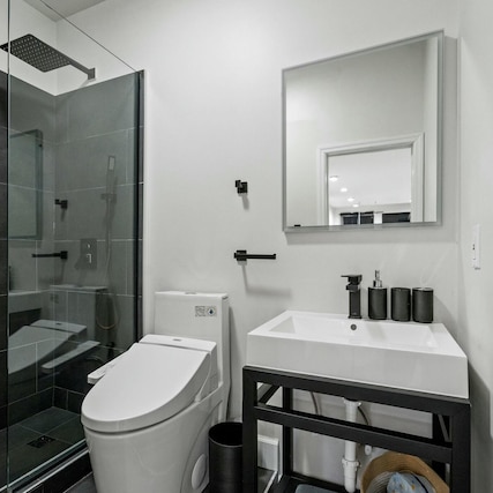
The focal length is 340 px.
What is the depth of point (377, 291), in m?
1.326
